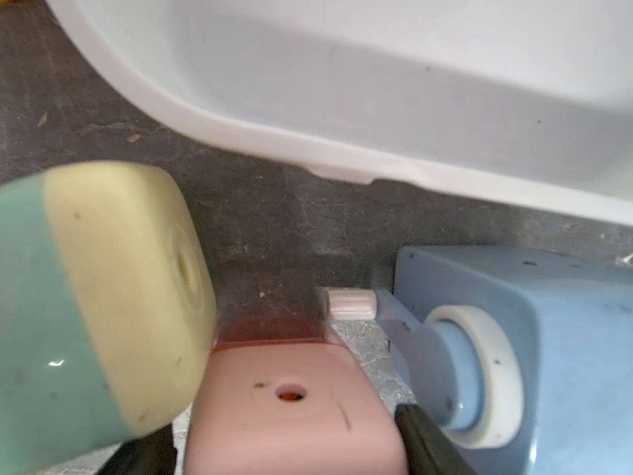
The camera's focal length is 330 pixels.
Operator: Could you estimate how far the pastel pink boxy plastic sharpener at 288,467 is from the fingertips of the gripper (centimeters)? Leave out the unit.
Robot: 2.6
